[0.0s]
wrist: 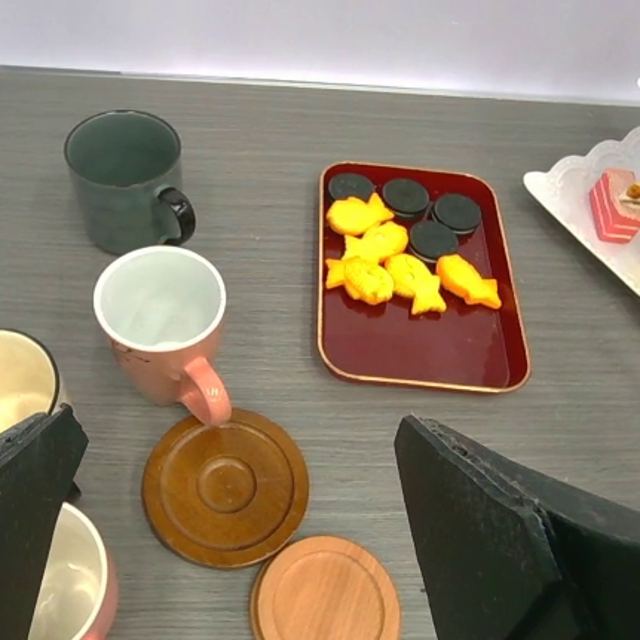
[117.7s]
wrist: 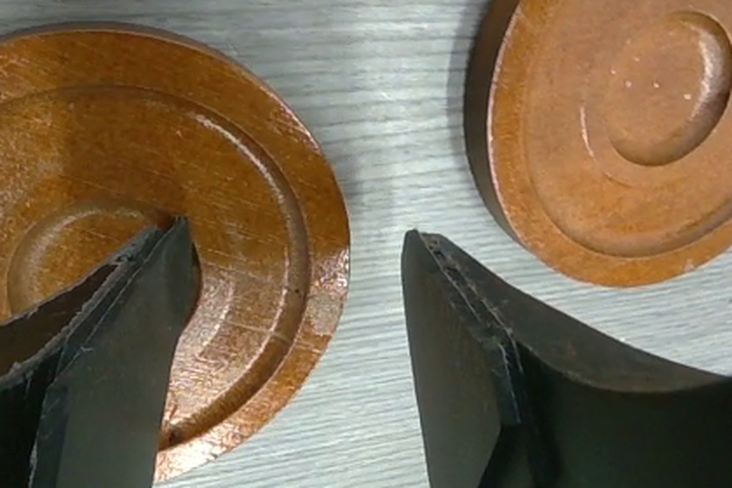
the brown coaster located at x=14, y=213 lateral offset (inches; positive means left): 2
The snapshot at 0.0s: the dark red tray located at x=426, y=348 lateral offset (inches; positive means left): -6
